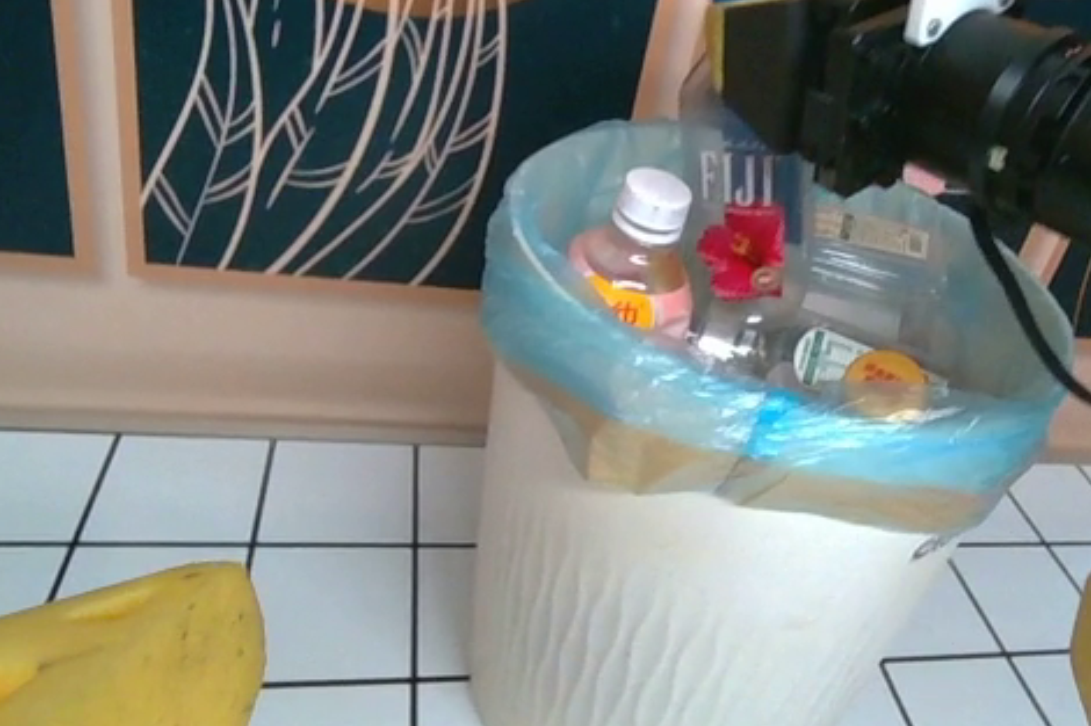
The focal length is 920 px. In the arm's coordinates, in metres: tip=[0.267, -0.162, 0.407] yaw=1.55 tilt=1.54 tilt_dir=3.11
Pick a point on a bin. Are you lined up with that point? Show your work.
Bin: at (683, 622)
Where the gripper would land if it went straight down: below the picture
Error right in the picture ≈ 0.064 m
Error up in the picture ≈ 0.196 m
Picture right, in the arm's axes = (cos(yaw), sin(yaw)) = (cos(1.55), sin(1.55)) = (0.021, 1.000)
Picture up, in the arm's axes = (-sin(yaw), cos(yaw)) = (-1.000, 0.021)
Move = error right × picture right + error up × picture up = 0.064 × (0.021, 1.000) + 0.196 × (-1.000, 0.021) = (-0.195, 0.068) m
Goal = tip + move = (0.267, -0.162) + (-0.195, 0.068) = (0.072, -0.094) m
Length of the move = √((-0.195)² + 0.068²) = 0.207 m
Lined up (within 0.02 m)? 0.207 ≥ 0.02, so no
